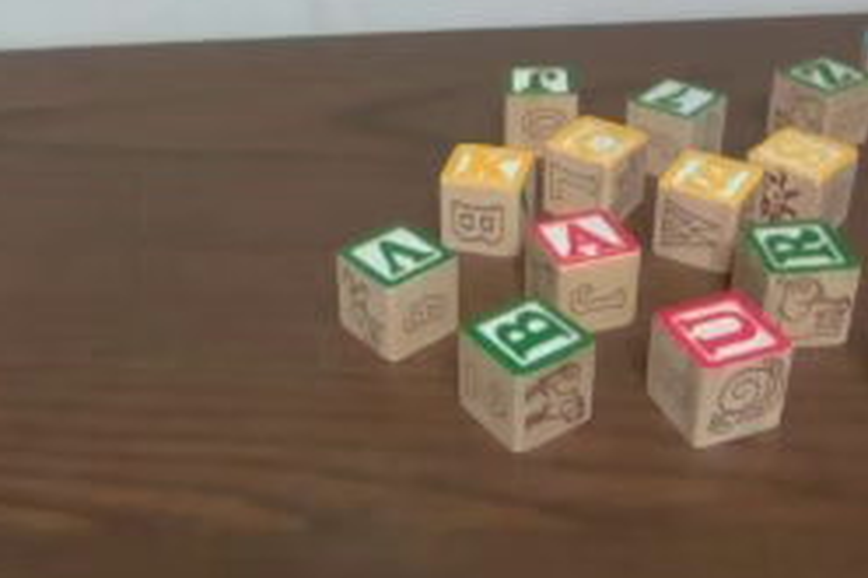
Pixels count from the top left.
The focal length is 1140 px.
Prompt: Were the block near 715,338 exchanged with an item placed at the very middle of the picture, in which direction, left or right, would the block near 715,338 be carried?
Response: left

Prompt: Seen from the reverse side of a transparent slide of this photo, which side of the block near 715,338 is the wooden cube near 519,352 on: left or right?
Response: right

